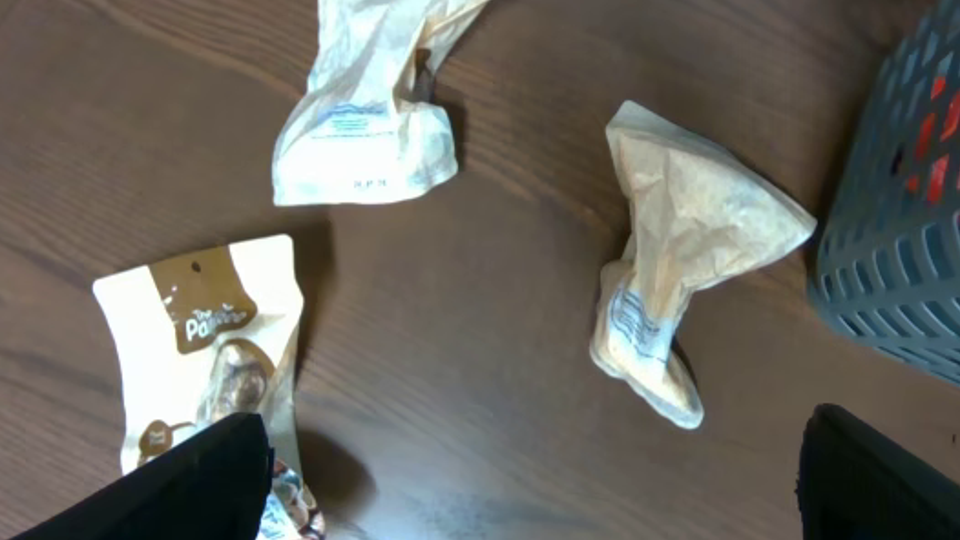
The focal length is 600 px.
Prompt: Scanning this photo from bottom to top, which do you reach first, the tan packet at <203, 309> or the cream packet at <718, 225>?
Response: The tan packet.

Prompt: Taking the top-left corner as the origin, which would have the minimum y pixel coordinate, the tan packet at <203, 309> or the cream packet at <718, 225>?
Response: The cream packet.

Prompt: If the tan packet at <203, 309> were shoved to the left across the picture, would it head toward the middle or the edge?
Response: The edge.

Prompt: Would pushing the cream packet at <718, 225> to the right, as seen from the camera, move it toward the tan packet at <203, 309>?
Response: No.

